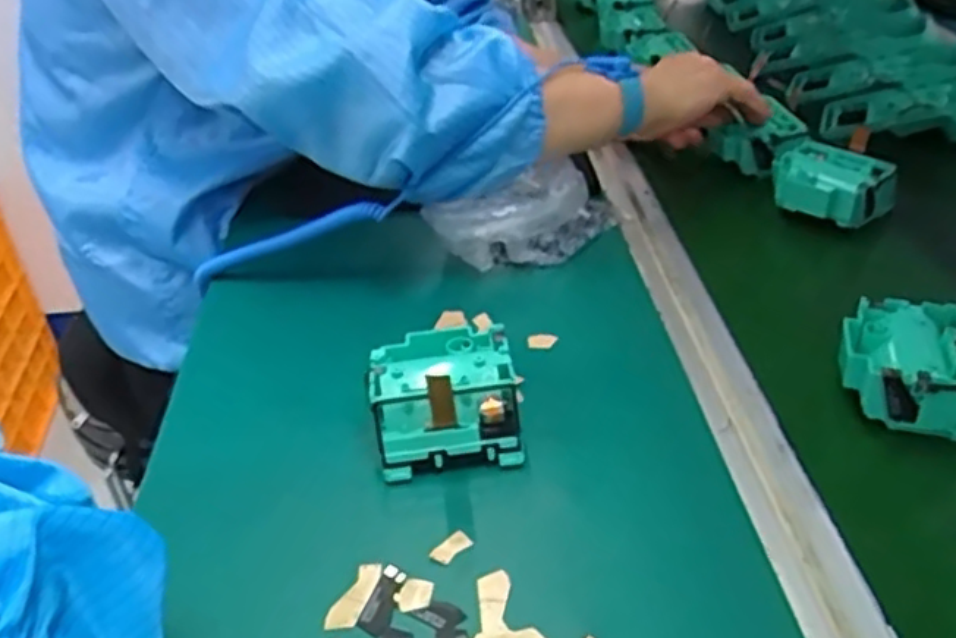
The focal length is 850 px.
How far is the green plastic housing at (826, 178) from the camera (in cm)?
64.5
